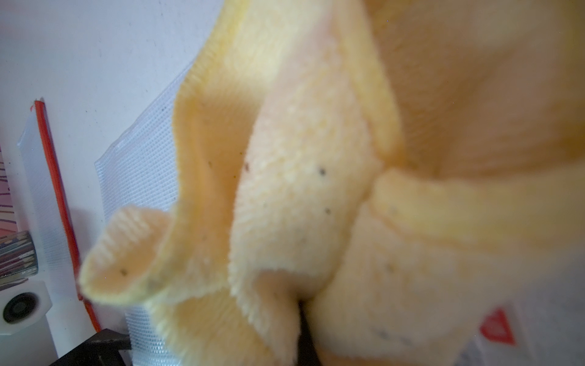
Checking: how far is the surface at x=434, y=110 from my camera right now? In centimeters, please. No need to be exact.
approx. 7 centimeters
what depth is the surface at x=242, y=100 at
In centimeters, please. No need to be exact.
approx. 7 centimeters
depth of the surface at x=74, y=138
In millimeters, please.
approx. 221 millimeters
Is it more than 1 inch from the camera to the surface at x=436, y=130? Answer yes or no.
yes
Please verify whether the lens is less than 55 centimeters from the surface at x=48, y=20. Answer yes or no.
yes
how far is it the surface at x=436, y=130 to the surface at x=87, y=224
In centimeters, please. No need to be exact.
approx. 32 centimeters
